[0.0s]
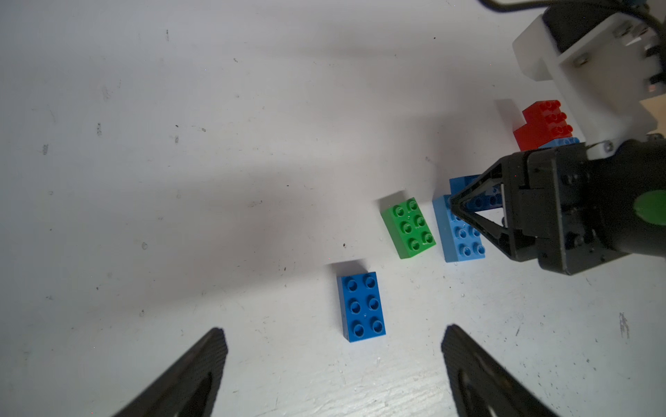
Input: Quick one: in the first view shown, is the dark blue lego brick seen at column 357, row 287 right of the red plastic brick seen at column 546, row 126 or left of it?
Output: left
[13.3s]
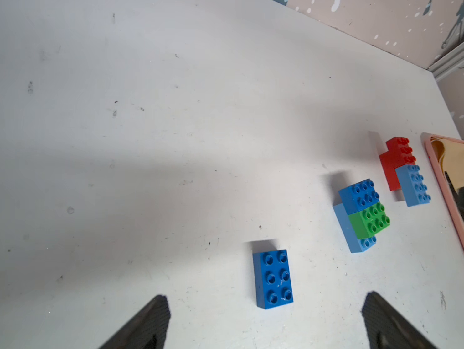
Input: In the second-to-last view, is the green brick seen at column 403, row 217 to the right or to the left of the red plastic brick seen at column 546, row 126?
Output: left
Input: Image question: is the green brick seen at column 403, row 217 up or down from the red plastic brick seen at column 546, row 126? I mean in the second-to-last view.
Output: down
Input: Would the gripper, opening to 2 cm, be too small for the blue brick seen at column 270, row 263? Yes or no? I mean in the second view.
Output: yes
